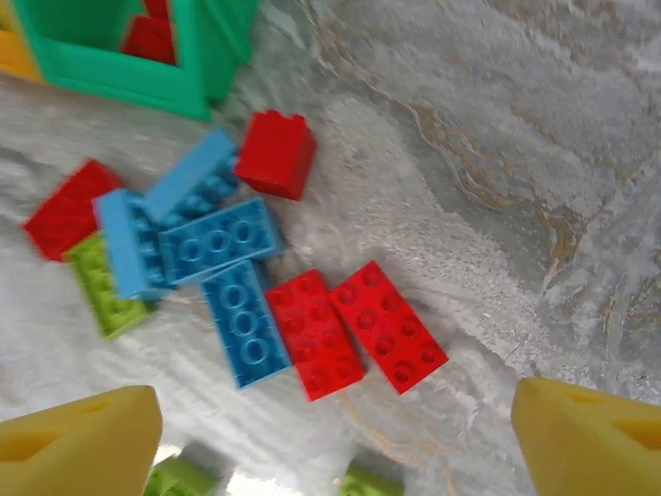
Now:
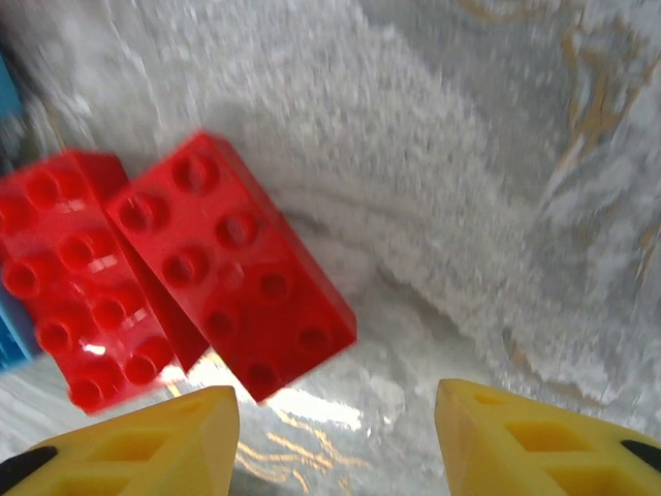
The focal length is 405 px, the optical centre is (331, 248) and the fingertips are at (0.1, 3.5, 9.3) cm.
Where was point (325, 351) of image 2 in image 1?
[434, 363]
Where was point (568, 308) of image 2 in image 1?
[567, 350]
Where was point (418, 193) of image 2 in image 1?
[475, 289]
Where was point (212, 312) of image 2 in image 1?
[378, 342]
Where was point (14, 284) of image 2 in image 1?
[284, 330]
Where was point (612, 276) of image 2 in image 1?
[589, 331]
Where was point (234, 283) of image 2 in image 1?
[389, 328]
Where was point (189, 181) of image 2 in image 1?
[368, 281]
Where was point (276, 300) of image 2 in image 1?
[409, 337]
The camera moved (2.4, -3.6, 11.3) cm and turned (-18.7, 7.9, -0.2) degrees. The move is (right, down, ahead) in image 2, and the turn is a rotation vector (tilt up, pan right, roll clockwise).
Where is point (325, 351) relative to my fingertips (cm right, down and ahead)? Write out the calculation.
Match in image 1: (434, 363)
Lens distortion: small
Corrected for the turn = (434, 363) rotated by (18.7, -7.9, 0.2) degrees = (373, 227)
Parallax in y = 227 - 351 = -124 px
Pixels from centre = 227 - 248 = -21 px
Depth = (focal length × move down - pixels from centre × move ahead) / parallax = (405 × (-3.6) - (-21) × 11.3) / (-124) = (-1458 - (-237.3)) / (-124) = -1220.7 / (-124) = 9.8 cm
Right of the camera = (x - centre x) × depth / focal length = (325 - 331) × 9.8 / 405 = -0.1 cm
Down from the camera = (y - centre y) × depth / focal length = (351 - 248) × 9.8 / 405 = 2.5 cm
From the fingertips = (right, down, depth) - fingertips = (-0.1, 2.5, 9.8) - (0.1, 3.5, 9.3) = (-0.2, -1.0, 0.5) cm
Between the fingers? maybe
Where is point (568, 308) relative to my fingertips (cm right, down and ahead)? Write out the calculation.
Match in image 1: (567, 350)
Lens distortion: small
Corrected for the turn = (567, 350) rotated by (18.7, -7.9, 0.2) degrees = (492, 214)
Parallax in y = 214 - 308 = -94 px
Pixels from centre = 214 - 248 = -34 px
Depth = (focal length × move down - pixels from centre × move ahead) / parallax = (405 × (-3.6) - (-34) × 11.3) / (-94) = (-1458 - (-384.2)) / (-94) = -1073.8 / (-94) = 11.4 cm
Right of the camera = (x - centre x) × depth / focal length = (568 - 331) × 11.4 / 405 = 6.7 cm
Down from the camera = (y - centre y) × depth / focal length = (308 - 248) × 11.4 / 405 = 1.7 cm
From the fingertips = (right, down, depth) - fingertips = (6.7, 1.7, 11.4) - (0.1, 3.5, 9.3) = (6.6, -1.8, 2.1) cm
Between the fingers? no
